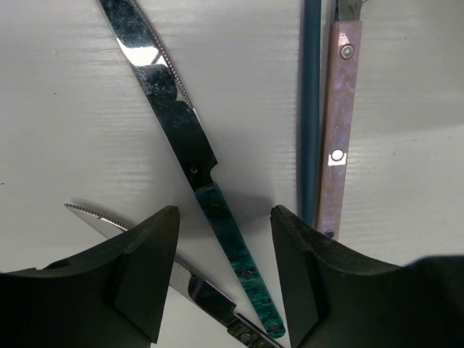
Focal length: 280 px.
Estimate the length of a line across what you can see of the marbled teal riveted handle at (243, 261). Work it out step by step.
Actual size ≈ 1.3 cm
Opposite edges: (232, 267), (251, 257)
Size in the image = √((251 − 232)² + (267 − 257)²) = 21 px
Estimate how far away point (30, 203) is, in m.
0.14
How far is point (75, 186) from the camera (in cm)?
14.2
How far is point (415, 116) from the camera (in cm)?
14.0
